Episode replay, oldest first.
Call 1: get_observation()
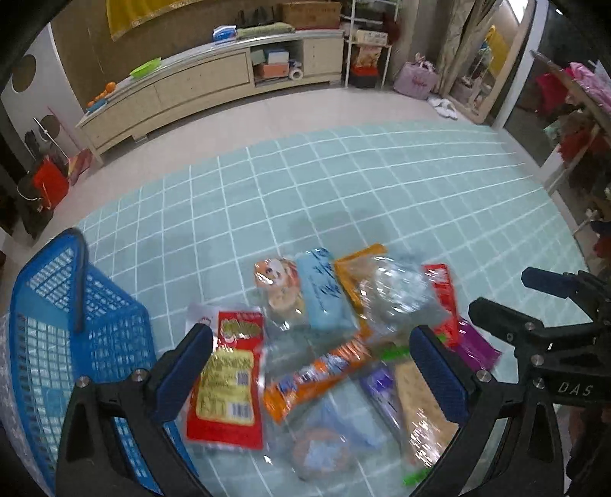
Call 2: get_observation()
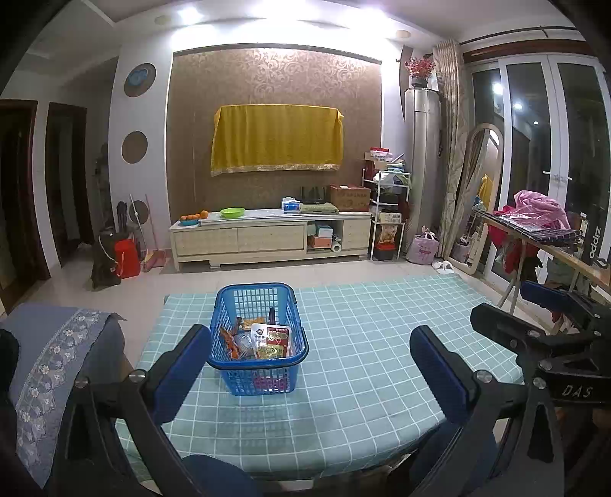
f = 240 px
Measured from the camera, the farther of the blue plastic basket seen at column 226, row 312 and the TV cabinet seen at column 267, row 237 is the TV cabinet.
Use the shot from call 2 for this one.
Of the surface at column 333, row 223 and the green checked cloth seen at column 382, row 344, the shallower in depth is the green checked cloth seen at column 382, row 344.
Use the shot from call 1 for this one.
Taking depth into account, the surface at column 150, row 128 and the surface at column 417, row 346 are 154.3 centimeters apart.
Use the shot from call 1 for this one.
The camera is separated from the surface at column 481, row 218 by 27.1 centimeters.
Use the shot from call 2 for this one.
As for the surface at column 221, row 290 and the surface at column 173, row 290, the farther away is the surface at column 173, row 290.
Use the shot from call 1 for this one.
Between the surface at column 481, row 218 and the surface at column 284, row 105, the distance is 120.3 centimeters.
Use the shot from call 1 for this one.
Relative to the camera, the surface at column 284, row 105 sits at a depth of 110.5 centimeters.
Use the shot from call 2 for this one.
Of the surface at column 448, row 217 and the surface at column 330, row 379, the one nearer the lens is the surface at column 330, row 379.
